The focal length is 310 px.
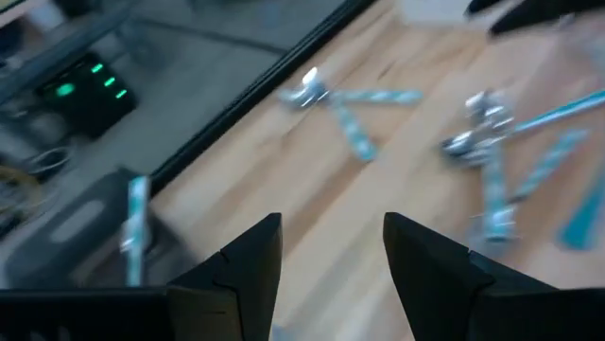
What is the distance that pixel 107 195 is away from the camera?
361 mm

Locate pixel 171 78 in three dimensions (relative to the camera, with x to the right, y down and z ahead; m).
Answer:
(-1.114, -0.792, 2.534)

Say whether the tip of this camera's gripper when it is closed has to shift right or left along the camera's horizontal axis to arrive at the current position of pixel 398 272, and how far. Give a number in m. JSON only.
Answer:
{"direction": "right", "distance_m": 0.018}

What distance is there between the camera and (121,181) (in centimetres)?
36.0

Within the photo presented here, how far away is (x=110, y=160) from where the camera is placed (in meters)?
2.034

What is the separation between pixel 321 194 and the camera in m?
0.354

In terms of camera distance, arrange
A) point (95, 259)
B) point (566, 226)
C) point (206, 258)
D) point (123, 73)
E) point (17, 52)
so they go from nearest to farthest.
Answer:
point (566, 226) → point (206, 258) → point (95, 259) → point (17, 52) → point (123, 73)

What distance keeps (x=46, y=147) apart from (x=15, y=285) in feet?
8.719

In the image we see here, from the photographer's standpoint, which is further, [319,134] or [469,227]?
[319,134]

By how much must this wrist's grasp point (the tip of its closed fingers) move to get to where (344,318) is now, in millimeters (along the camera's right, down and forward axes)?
(24, 106, 155)

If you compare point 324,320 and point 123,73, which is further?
point 123,73

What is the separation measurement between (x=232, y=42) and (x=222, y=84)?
0.634m

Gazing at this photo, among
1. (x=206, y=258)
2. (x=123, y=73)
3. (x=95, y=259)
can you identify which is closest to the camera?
(x=206, y=258)

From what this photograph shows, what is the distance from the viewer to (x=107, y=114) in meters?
2.308

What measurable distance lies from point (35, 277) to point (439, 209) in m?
0.443

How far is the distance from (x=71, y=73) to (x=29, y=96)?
31.7 cm

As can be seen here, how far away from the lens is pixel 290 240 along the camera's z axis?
32.8 cm

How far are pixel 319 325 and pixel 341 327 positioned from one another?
0.066ft

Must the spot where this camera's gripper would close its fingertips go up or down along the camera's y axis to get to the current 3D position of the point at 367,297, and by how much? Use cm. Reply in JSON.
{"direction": "down", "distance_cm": 9.0}

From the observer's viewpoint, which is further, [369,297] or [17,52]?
[17,52]

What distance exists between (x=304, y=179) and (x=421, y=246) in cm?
29.9

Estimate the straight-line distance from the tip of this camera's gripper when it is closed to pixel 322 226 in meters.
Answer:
0.221

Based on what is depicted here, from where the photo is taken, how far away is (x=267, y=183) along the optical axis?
15.34 inches

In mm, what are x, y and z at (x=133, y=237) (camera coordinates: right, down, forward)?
(-179, 66, 317)

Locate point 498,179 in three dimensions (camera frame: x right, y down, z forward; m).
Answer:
(0.191, 0.006, 0.301)

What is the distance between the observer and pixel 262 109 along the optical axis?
0.492 meters

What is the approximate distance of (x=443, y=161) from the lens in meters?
0.335
